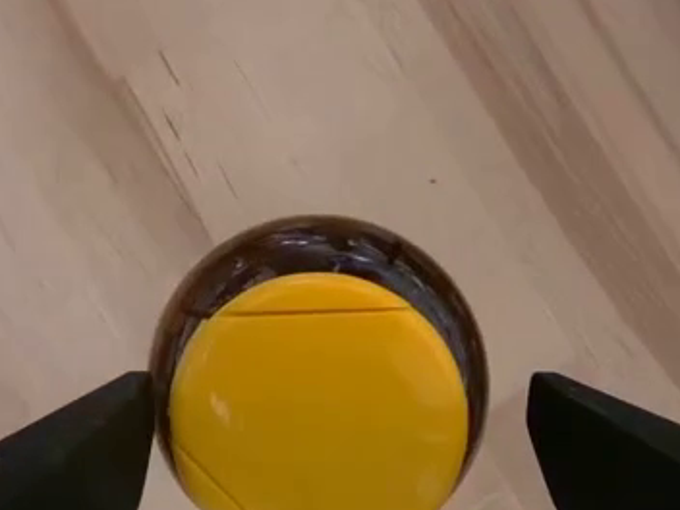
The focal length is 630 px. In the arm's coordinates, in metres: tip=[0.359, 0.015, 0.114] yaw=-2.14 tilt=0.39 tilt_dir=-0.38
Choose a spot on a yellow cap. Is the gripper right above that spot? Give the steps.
Yellow cap: pixel (317, 398)
Going straight down, the gripper lands at: (348, 394)
Gap right in the image ≈ -0.005 m
Gap up in the image ≈ 0.000 m
Image right, in the arm's axes = (cos(yaw), sin(yaw)) = (cos(-2.14), sin(-2.14)) = (-0.539, -0.842)
Image up, in the arm's axes = (-sin(yaw), cos(yaw)) = (0.842, -0.539)
Move = gap right × image right + gap up × image up = -0.005 × (-0.539, -0.842) + 0.000 × (0.842, -0.539) = (0.003, 0.004) m
New position = tip + move = (0.359, 0.015) + (0.003, 0.004) = (0.362, 0.019) m
Length of the move = √(0.003² + 0.004²) = 0.005 m
Lined up (within 0.02 m)? 0.005 < 0.02, so yes
